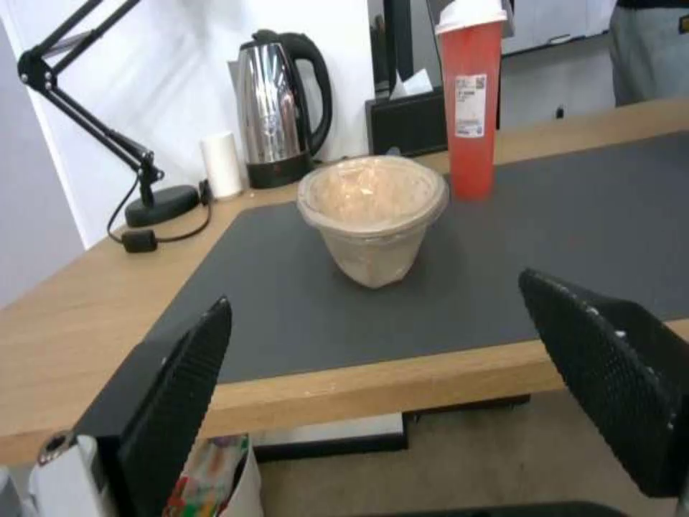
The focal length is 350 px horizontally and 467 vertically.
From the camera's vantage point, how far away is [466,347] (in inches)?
10.14

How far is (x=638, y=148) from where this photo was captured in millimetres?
563

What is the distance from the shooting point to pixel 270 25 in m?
0.793

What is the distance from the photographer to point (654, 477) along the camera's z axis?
0.233 ft

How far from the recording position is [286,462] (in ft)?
4.141

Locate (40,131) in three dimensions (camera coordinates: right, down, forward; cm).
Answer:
(-76.4, -25.2, 87.2)

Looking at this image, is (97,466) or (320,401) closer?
(97,466)

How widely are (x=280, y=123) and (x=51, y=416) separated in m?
0.549

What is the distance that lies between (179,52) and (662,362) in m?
0.952

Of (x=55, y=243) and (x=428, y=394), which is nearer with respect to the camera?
(x=428, y=394)

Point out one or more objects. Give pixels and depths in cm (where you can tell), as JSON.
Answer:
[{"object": "tall red cup", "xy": [470, 100], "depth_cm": 44.6}, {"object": "tan bowl", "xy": [372, 212]}]

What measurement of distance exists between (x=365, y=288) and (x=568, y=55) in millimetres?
2402

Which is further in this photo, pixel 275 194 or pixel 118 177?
pixel 118 177

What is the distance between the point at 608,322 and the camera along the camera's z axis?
0.262 ft

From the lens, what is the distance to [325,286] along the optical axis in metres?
0.367

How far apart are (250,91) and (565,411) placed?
1324mm

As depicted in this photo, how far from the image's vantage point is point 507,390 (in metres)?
0.239

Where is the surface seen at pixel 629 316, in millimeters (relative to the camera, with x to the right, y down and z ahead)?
(65, 9, 80)
